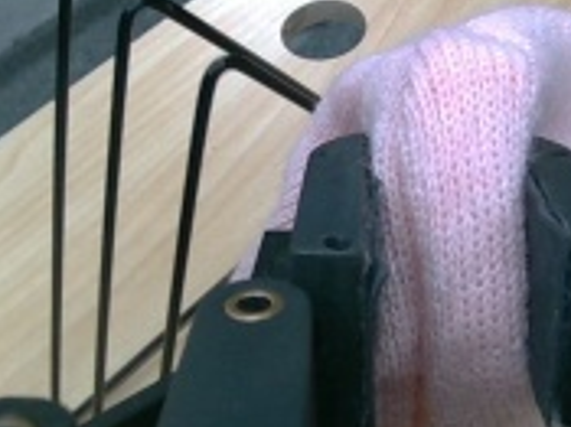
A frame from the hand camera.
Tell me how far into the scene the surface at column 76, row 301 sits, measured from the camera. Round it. 34 cm
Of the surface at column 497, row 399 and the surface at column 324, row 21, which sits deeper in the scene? the surface at column 324, row 21
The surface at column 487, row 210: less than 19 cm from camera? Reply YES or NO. YES
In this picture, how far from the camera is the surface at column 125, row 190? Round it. 37 cm
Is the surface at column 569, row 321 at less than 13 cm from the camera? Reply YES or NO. YES
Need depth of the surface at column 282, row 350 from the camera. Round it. 7 cm
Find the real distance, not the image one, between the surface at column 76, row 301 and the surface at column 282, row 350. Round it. 29 cm
